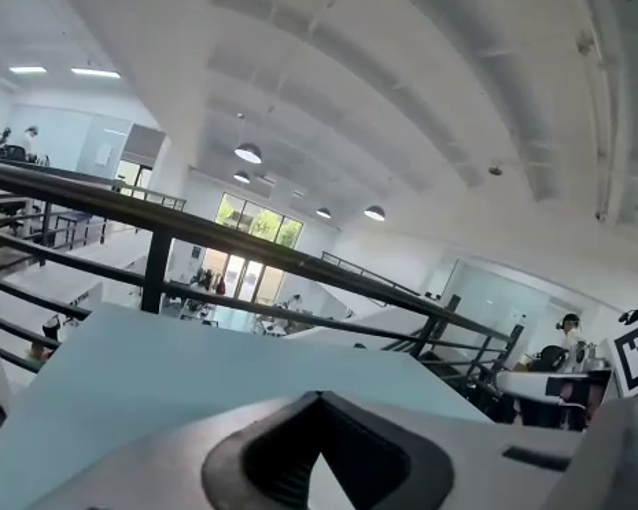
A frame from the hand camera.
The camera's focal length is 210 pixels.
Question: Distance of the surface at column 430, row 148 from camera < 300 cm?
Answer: No

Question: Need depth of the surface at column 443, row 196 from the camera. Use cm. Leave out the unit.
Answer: 479.5

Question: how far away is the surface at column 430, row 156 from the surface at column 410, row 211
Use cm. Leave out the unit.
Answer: 172.8

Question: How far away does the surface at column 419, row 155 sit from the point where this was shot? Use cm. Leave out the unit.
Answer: 415.9

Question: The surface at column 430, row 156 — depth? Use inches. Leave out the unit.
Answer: 159.1

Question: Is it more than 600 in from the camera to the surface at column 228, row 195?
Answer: No

